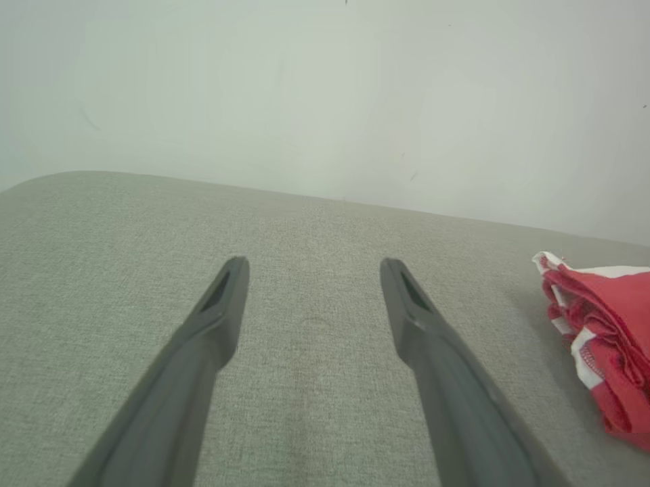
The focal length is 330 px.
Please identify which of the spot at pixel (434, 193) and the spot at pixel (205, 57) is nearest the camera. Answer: spot at pixel (205, 57)
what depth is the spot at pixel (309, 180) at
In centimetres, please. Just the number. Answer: 63.2
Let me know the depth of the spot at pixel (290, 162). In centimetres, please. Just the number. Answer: 61.2
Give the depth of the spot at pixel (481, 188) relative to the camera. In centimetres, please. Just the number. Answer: 67.1
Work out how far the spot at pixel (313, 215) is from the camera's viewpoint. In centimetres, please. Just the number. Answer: 38.6
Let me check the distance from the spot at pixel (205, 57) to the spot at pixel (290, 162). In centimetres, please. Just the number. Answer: 21.7
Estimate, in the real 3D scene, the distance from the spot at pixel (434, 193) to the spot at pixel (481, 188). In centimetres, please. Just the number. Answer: 9.3
